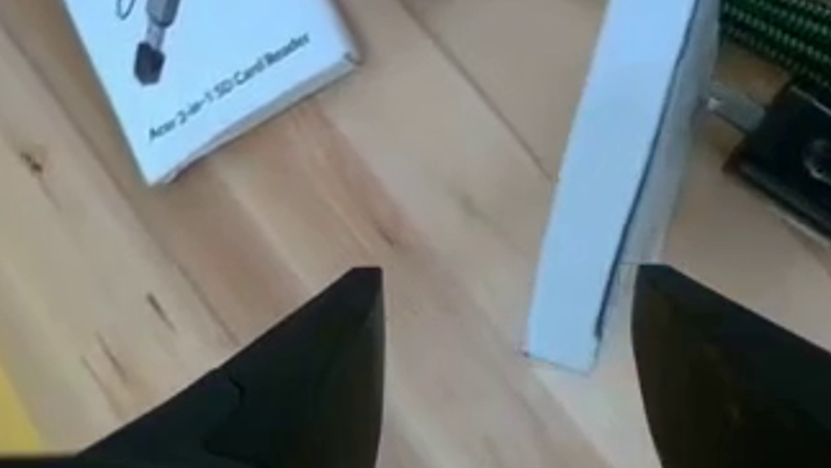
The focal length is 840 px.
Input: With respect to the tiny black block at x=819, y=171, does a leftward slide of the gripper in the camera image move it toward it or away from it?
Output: away from it
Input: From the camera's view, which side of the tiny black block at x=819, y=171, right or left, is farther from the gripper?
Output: right
